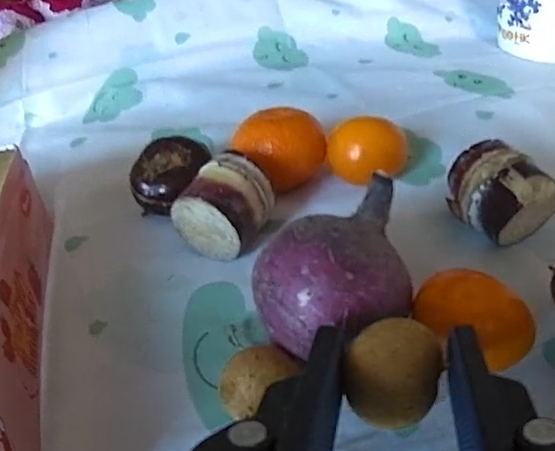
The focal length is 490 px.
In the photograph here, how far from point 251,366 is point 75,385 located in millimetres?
77

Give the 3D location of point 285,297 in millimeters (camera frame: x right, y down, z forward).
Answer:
(2, 20, 137)

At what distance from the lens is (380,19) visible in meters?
0.425

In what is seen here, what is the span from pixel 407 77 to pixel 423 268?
20.4cm

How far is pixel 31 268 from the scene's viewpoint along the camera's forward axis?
0.198 metres

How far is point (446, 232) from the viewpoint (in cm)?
20.6

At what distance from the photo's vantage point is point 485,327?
5.11 inches

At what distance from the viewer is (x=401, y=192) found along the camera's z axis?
0.234m

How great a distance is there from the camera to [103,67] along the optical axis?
38.6 centimetres

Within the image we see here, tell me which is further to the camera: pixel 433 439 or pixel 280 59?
pixel 280 59

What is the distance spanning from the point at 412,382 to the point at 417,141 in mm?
195

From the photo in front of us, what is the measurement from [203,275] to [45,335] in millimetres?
75

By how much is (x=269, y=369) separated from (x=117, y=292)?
0.308 ft

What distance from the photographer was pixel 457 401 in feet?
0.312

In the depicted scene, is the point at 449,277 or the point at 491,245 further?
the point at 491,245

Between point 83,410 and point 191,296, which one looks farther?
point 191,296

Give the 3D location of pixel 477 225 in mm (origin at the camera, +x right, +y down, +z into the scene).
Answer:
(83, 0, 191)

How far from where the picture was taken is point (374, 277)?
134 mm

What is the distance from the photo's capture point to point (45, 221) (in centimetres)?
23.5

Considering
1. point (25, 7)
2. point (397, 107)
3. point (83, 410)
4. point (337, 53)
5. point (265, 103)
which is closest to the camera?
point (83, 410)

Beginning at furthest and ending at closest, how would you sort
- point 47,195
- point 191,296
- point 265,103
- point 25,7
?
1. point 25,7
2. point 265,103
3. point 47,195
4. point 191,296

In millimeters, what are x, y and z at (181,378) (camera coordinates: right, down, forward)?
(-35, 53, 164)

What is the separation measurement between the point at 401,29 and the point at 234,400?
0.396 metres
